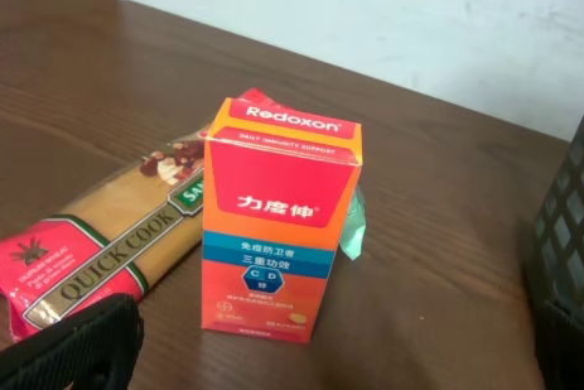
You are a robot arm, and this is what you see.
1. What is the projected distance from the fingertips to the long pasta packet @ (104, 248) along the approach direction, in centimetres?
13.2 centimetres
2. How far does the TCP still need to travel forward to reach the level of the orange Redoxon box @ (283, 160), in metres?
0.091 metres
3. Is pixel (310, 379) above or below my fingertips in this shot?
Below
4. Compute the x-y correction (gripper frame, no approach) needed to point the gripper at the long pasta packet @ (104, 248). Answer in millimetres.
Left by 143 millimetres / down by 78 millimetres
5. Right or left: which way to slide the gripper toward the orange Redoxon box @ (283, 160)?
Left
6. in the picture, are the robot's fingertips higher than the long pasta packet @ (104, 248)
No
